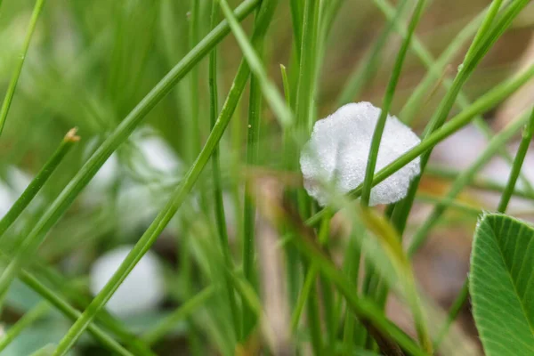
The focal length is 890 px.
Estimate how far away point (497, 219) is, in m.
0.100
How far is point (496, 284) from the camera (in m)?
0.101
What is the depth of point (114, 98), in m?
0.156
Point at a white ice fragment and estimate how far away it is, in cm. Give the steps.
Pixel: (352, 153)
Edge pixels: (300, 157), (418, 157)
Size in pixels = 418 − 300 = 118 px
Physical size ≈ 1.5 cm
Distance from the camera = focal length × physical size ÷ size in pixels = 890 × 1.5 ÷ 118 = 11.3 cm
